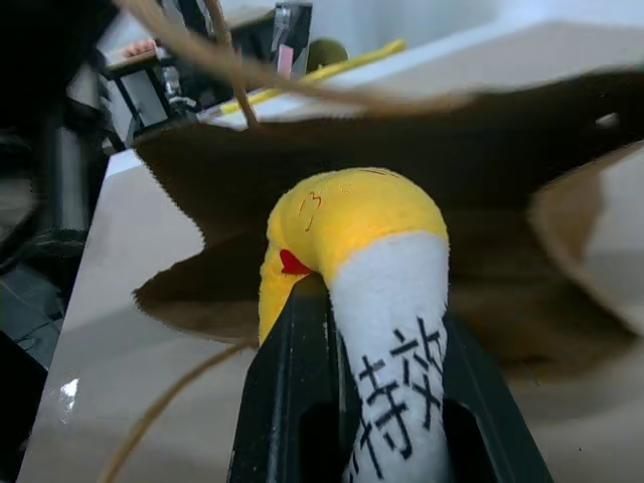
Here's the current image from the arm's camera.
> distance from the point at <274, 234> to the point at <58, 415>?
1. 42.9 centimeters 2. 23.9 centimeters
2. 23.9 centimeters
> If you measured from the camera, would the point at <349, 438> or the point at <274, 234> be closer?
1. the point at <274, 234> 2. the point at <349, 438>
2. the point at <349, 438>
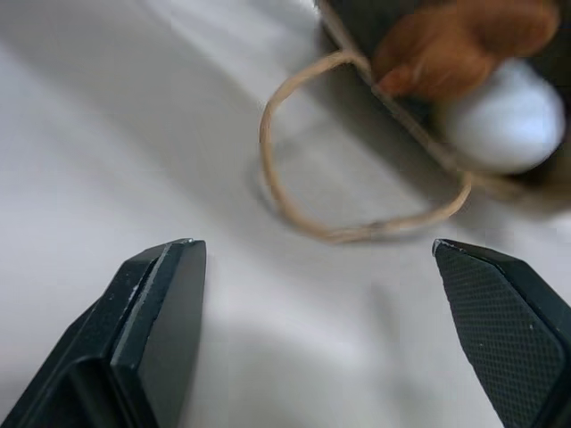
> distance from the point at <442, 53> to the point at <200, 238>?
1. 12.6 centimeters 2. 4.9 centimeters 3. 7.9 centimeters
1. 12.6 centimeters
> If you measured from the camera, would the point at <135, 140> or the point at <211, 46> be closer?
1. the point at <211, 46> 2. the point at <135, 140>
2. the point at <135, 140>
